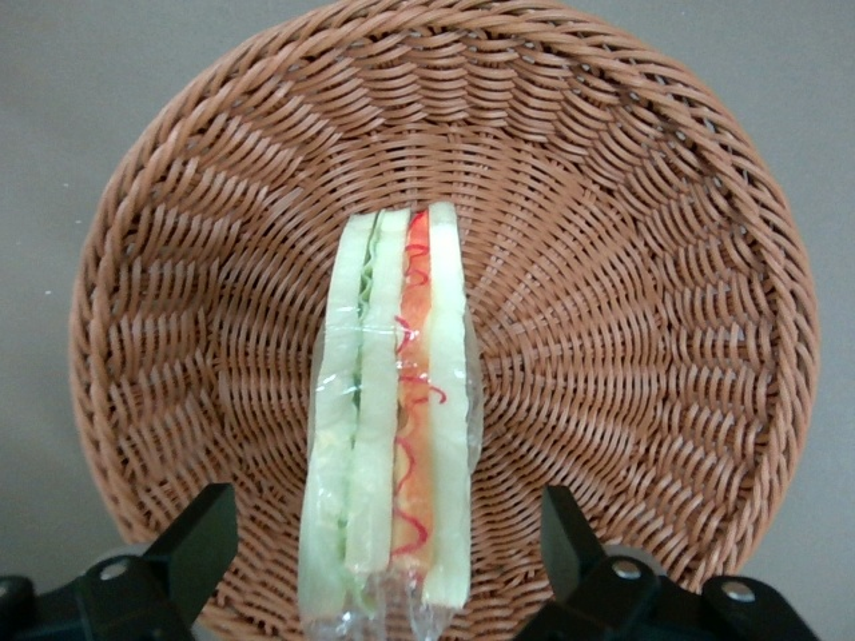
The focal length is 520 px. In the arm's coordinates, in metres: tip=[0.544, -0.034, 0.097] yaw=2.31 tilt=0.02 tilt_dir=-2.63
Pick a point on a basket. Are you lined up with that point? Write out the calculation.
Basket: pixel (641, 267)
Going straight down, the gripper lands at: (392, 493)
Offset right in the picture: about 0.110 m
Offset up in the picture: about 0.067 m
Picture right, in the arm's axes = (cos(yaw), sin(yaw)) = (cos(2.31), sin(2.31)) = (-0.674, 0.739)
Picture up, in the arm's axes = (-sin(yaw), cos(yaw)) = (-0.739, -0.674)
Move = offset right * picture right + offset up * picture up = 0.110 * (-0.674, 0.739) + 0.067 * (-0.739, -0.674) = (-0.124, 0.036) m
Target = tip + move = (0.544, -0.034) + (-0.124, 0.036) = (0.420, 0.002) m
Distance to move = sqrt((-0.124)^2 + 0.036^2) = 0.129 m
Lined up (within 0.02 m)? 0.129 >= 0.02, so no
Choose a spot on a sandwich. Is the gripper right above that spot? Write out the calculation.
Sandwich: pixel (394, 428)
Going straight down, the gripper lands at: (392, 493)
Offset right in the picture: about 0.001 m
Offset up in the picture: about 0.022 m
Picture right, in the arm's axes = (cos(yaw), sin(yaw)) = (cos(2.31), sin(2.31)) = (-0.674, 0.739)
Picture up, in the arm's axes = (-sin(yaw), cos(yaw)) = (-0.739, -0.674)
Move = offset right * picture right + offset up * picture up = 0.001 * (-0.674, 0.739) + 0.022 * (-0.739, -0.674) = (-0.017, -0.014) m
Target = tip + move = (0.544, -0.034) + (-0.017, -0.014) = (0.527, -0.048) m
Distance to move = sqrt((-0.017)^2 + (-0.014)^2) = 0.022 m
Lined up (within 0.02 m)? 0.022 >= 0.02, so no
